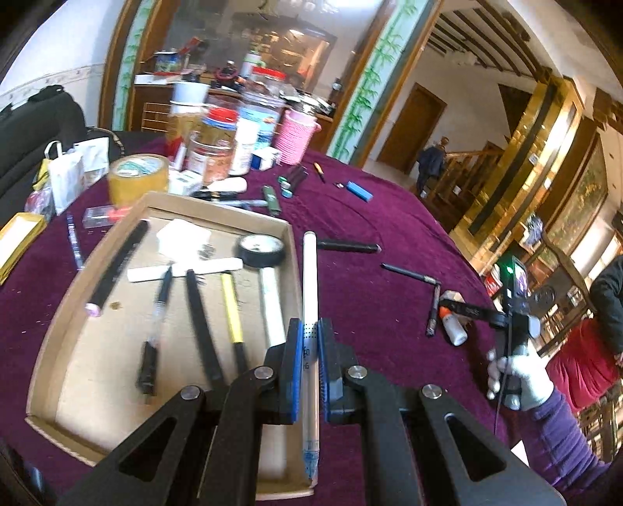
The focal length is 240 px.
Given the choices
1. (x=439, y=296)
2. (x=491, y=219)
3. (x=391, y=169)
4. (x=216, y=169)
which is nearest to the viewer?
(x=216, y=169)

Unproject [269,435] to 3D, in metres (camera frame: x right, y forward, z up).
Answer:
(-0.031, 0.149, -0.133)

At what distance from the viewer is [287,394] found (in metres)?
0.070

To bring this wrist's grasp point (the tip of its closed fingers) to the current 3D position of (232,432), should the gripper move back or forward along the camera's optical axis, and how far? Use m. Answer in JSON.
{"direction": "back", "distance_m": 0.082}

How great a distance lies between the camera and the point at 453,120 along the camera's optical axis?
149.47 inches

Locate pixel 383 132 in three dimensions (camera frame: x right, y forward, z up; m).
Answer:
(1.499, 4.181, 2.649)

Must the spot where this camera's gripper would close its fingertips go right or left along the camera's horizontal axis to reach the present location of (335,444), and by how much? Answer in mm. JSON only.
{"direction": "right", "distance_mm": 23}

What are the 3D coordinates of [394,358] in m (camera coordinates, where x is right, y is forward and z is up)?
(0.102, 0.261, -0.115)

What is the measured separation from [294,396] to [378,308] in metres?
0.267

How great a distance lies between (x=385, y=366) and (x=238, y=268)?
0.665 ft

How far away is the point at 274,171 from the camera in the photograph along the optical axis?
519 mm

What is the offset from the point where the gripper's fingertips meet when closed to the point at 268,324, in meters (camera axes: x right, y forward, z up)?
(-0.039, 0.090, -0.023)

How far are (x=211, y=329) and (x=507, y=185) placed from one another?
8.189 ft

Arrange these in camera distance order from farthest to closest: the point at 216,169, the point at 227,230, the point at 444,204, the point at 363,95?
the point at 444,204
the point at 363,95
the point at 216,169
the point at 227,230

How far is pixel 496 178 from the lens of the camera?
5.598 feet

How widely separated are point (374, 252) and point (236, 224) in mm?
238

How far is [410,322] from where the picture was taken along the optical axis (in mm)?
318

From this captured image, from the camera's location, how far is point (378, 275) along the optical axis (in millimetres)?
374

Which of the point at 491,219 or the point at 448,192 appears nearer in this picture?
the point at 491,219

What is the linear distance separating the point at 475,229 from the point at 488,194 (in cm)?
38.1

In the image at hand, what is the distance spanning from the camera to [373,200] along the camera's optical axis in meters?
0.622

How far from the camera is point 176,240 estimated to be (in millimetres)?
234

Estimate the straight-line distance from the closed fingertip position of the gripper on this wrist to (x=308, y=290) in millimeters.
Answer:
21

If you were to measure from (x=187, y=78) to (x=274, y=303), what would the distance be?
147.0 centimetres

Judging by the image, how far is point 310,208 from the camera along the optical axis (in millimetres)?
449

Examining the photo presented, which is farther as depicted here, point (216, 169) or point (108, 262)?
point (216, 169)

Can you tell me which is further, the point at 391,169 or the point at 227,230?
the point at 391,169
